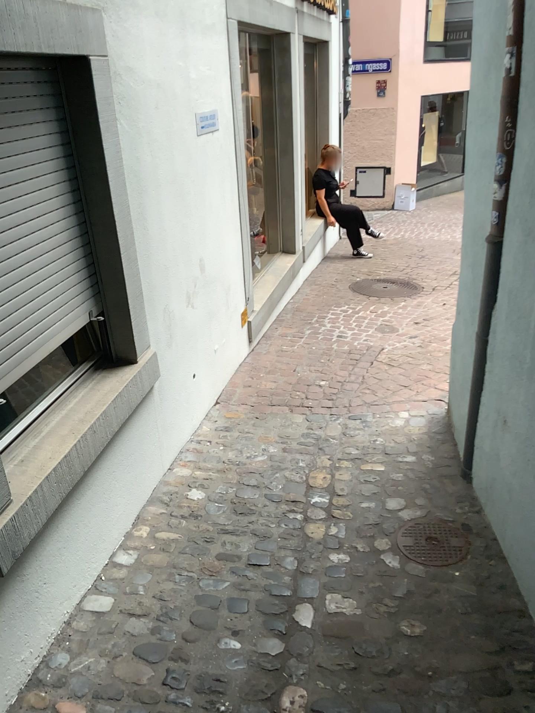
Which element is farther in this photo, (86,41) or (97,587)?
(97,587)

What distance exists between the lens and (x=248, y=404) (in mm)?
3600

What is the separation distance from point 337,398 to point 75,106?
2.24 m

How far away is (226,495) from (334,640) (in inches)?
36.2

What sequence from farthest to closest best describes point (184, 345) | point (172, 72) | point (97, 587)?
point (184, 345), point (172, 72), point (97, 587)

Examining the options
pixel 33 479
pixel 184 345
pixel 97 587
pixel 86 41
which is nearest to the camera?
pixel 33 479

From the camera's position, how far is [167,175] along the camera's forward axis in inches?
108

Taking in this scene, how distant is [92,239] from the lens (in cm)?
226

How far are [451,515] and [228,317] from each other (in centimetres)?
196

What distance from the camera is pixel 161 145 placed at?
266cm

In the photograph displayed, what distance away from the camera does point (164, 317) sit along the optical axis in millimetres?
2777

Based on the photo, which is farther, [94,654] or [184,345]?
[184,345]

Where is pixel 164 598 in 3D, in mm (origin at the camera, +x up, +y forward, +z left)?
(-891, 2109, 363)

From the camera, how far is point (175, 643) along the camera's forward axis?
6.33ft

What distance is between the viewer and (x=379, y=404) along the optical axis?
3.53 meters

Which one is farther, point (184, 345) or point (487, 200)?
point (184, 345)

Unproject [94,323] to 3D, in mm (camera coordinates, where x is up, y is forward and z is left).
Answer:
(103, 2379, 689)

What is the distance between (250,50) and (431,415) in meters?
3.34

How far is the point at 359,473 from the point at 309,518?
0.42 m

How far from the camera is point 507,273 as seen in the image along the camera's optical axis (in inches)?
82.9

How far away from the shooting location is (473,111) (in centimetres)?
239

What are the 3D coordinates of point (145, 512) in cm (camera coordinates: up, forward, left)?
(-71, 257, 53)

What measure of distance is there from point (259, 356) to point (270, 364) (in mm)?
178
